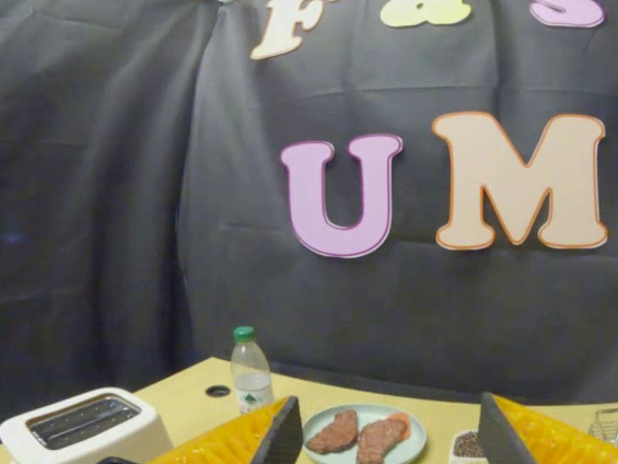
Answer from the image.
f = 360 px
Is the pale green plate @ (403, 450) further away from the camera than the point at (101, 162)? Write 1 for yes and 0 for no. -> 0
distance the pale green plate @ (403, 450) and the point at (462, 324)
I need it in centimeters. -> 34.1 cm
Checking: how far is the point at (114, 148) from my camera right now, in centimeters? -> 83.8 cm
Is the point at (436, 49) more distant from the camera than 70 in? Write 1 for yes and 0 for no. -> 0
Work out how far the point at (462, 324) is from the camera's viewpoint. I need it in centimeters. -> 67.5 cm
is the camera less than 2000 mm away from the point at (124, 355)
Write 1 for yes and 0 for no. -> 1
